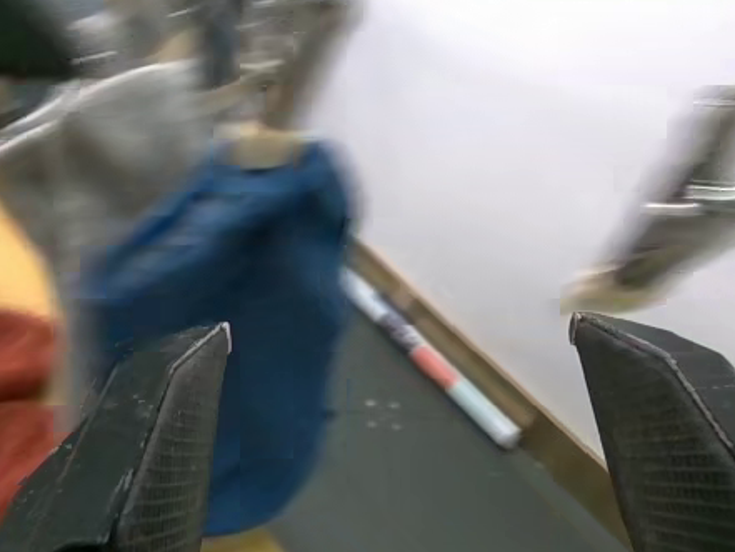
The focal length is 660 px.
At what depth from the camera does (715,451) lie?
0.07m

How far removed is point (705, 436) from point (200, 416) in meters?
0.06

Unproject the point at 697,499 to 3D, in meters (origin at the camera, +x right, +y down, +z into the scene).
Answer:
(0.036, 0.024, 0.071)

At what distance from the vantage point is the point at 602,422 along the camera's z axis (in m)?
0.10

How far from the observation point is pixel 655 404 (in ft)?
0.26

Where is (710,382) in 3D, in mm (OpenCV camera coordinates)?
(39, 12, 75)

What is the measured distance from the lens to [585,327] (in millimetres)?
104

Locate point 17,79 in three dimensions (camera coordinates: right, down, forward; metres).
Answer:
(-0.082, -0.046, 0.150)

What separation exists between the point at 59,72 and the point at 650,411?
0.15m

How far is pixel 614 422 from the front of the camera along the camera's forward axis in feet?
0.31

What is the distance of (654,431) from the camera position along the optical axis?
0.08m

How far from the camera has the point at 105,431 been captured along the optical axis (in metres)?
0.07

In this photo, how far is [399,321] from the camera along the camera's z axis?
126.2cm

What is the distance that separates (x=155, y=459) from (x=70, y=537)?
12 millimetres

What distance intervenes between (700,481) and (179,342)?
6.5 cm

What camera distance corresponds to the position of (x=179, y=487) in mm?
76
